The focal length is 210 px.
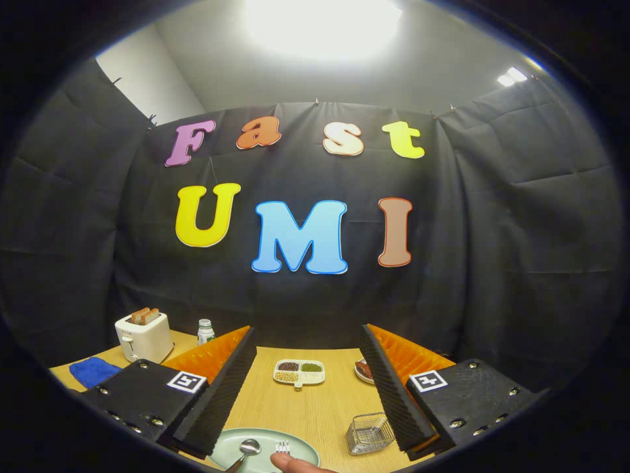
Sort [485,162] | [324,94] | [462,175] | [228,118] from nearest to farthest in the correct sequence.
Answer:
[485,162]
[462,175]
[228,118]
[324,94]

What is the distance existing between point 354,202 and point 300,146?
36.1 centimetres

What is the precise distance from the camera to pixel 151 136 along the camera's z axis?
0.869 metres

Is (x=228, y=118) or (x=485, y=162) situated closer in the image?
(x=485, y=162)

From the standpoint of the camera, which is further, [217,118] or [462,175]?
[217,118]

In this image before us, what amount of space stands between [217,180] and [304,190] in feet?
1.242

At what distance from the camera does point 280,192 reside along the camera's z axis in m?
0.810

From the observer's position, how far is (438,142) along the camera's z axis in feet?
2.737

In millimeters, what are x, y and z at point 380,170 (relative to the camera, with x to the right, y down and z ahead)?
(274, -317, 830)

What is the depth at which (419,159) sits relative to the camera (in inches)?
33.08

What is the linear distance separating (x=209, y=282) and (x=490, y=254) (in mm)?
1119

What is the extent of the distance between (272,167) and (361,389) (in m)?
0.951

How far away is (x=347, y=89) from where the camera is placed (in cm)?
152.2

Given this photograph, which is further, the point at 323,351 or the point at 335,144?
the point at 335,144

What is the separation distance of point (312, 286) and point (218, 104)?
227.5 cm

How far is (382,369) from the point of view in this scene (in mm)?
90

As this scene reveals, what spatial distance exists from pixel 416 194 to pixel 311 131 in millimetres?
552

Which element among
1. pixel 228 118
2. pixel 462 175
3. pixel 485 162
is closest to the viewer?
pixel 485 162

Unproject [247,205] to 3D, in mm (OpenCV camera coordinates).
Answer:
(-264, -138, 803)

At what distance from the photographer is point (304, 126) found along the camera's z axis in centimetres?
86.3

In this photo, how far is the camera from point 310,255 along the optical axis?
2.523 ft

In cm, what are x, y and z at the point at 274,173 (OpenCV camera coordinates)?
(-16.1, -29.0, 82.3)

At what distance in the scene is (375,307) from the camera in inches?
29.54
